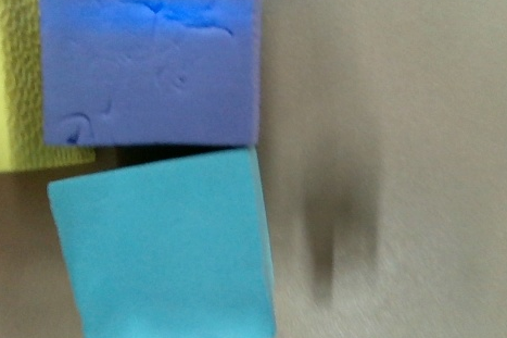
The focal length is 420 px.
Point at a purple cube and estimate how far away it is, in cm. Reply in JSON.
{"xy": [151, 14], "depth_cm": 11.6}
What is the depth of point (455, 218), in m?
0.179
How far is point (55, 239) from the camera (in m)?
0.188
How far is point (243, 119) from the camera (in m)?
0.120
